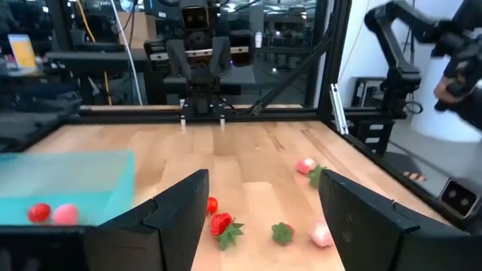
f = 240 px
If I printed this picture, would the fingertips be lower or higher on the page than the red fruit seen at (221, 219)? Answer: Higher.
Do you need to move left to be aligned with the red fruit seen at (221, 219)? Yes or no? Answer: Yes.
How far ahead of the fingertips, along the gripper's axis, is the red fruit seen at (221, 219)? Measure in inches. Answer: 5.8 in.
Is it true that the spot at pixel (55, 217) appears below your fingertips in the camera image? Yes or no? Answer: Yes.
